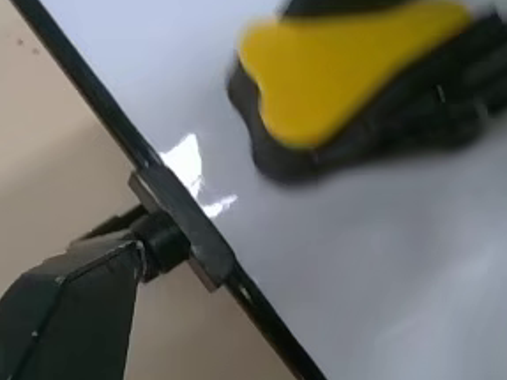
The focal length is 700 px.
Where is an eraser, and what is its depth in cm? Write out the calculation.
Position in the image: (345, 78)
Edges: (235, 106), (437, 82)
Size in pixels = sqrt((437 - 235)**2 + (106 - 82)**2) = 203 px
True size ~ 4.6 cm
Distance from the camera = focal length * true size / size in pixels = 700 * 4.6 / 203 = 15.9 cm
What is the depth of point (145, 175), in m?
0.14
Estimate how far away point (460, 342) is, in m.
0.17
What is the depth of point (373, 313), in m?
0.16
